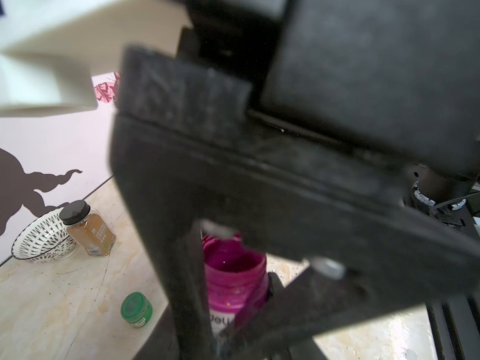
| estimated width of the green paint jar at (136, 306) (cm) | 4.5 |
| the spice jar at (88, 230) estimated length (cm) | 11.0 |
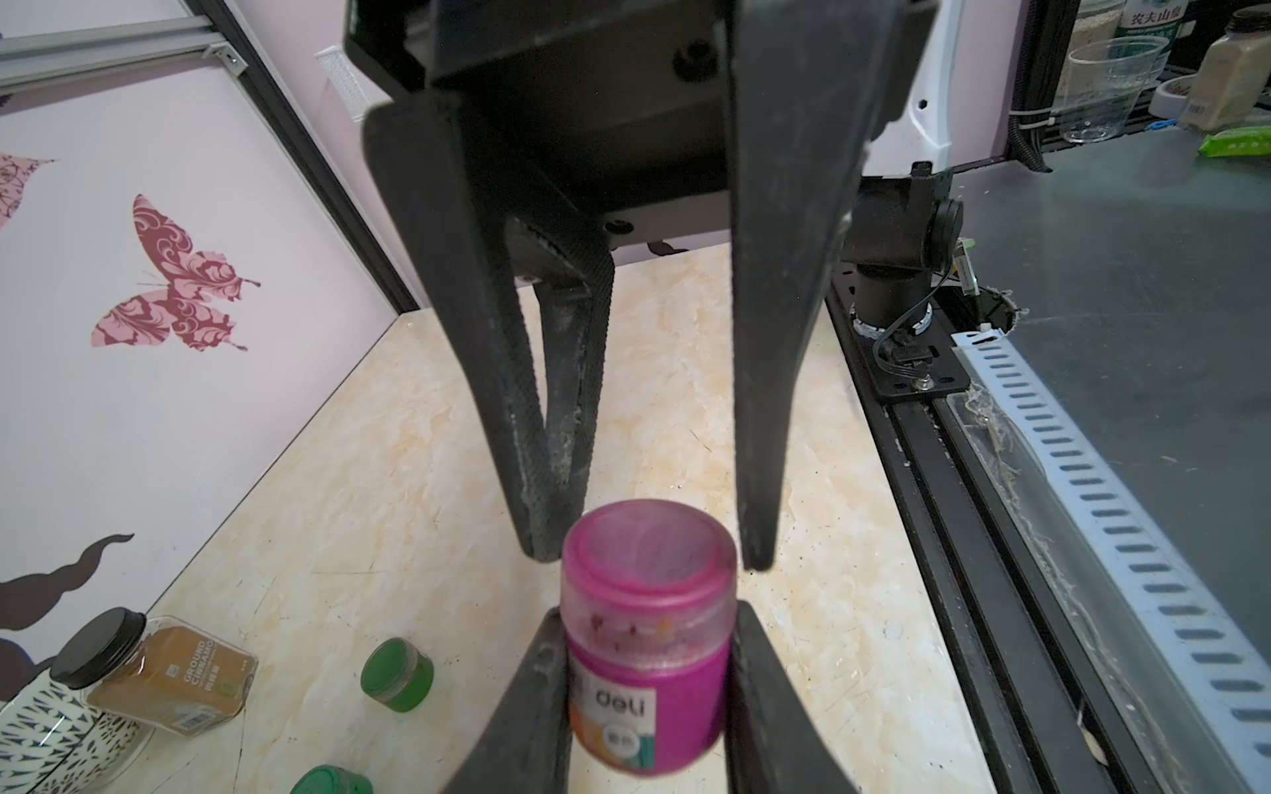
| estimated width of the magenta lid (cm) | 3.0 |
